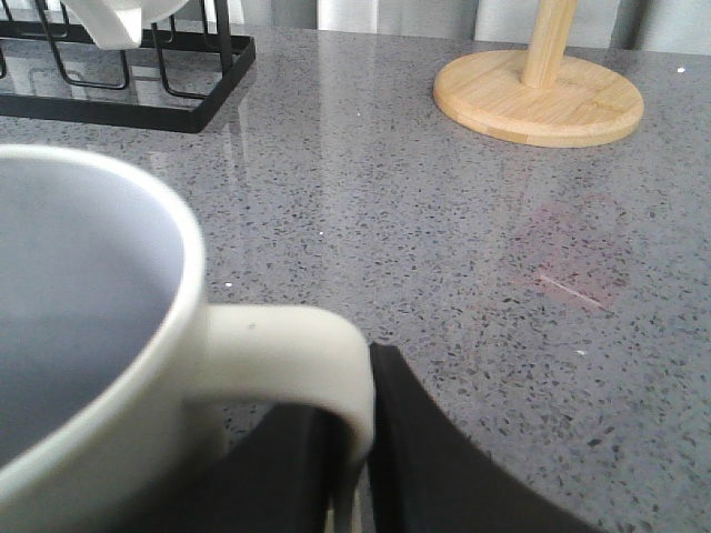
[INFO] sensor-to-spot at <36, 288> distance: 0.12m.
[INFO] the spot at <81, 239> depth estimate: 0.11m.
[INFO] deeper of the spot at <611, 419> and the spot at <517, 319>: The spot at <517, 319>.
